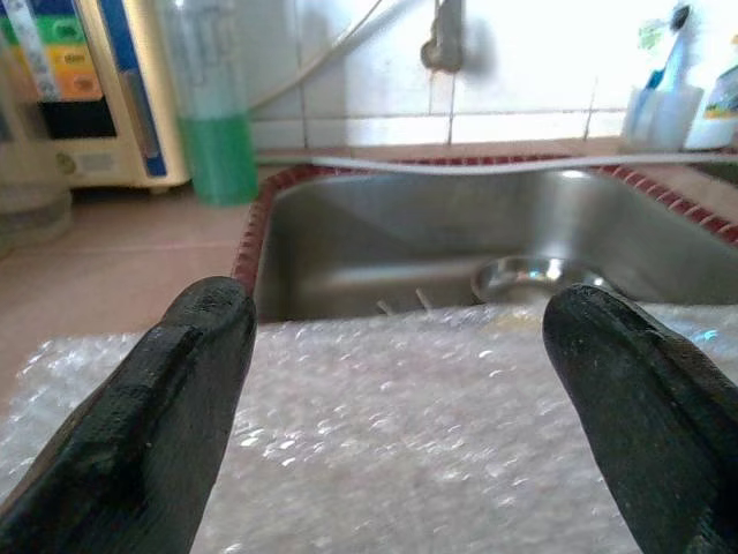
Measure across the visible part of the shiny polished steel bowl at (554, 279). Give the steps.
Actual size ≈ 15.6 cm
Opposite edges: (472, 279), (604, 279)
Apparent size = 604 − 472 = 132 px
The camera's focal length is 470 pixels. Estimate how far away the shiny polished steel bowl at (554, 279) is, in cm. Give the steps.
Depth = focal length × actual size / apparent size = 470 × 15.6 / 132 = 55.5 cm
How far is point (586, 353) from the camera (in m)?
0.09
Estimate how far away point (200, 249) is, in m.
0.38
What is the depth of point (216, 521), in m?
0.16
